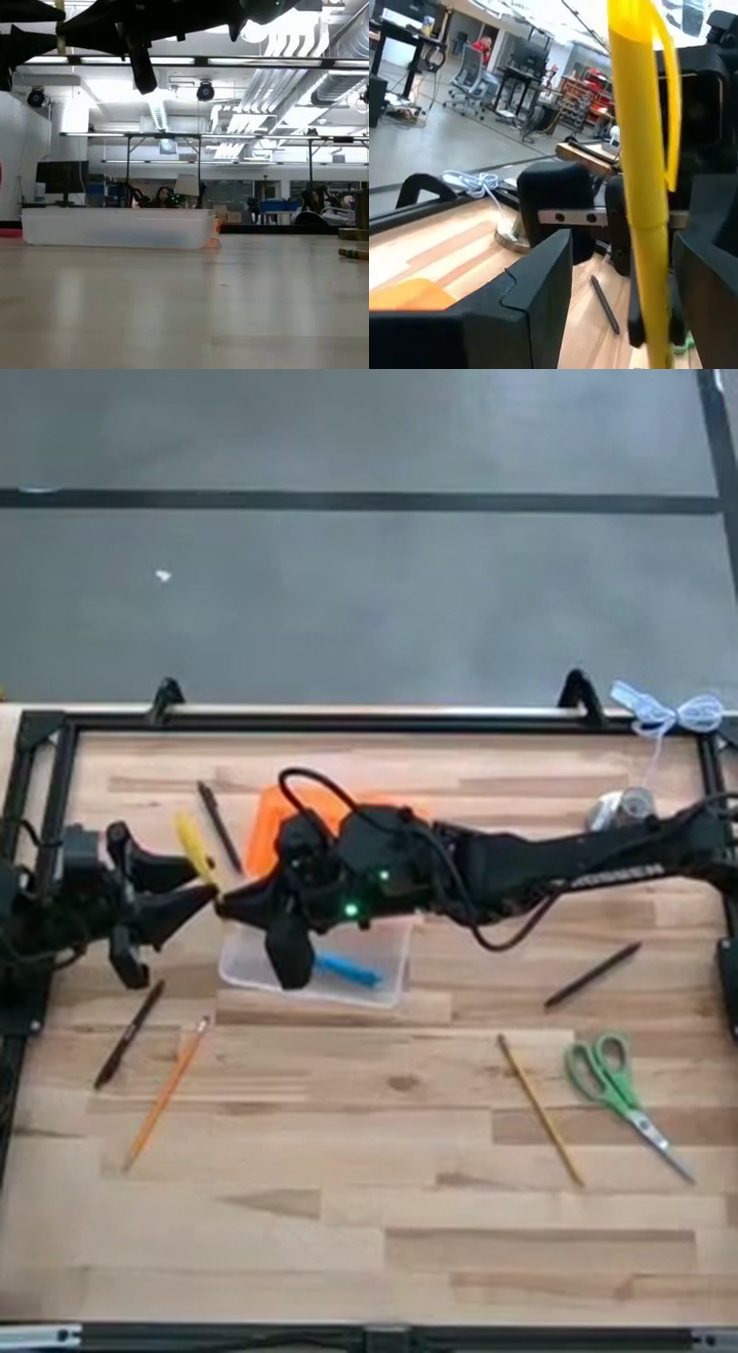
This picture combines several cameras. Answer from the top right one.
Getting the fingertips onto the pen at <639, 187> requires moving 0.002 meters to the right, 0.023 meters up and 0.005 meters back.
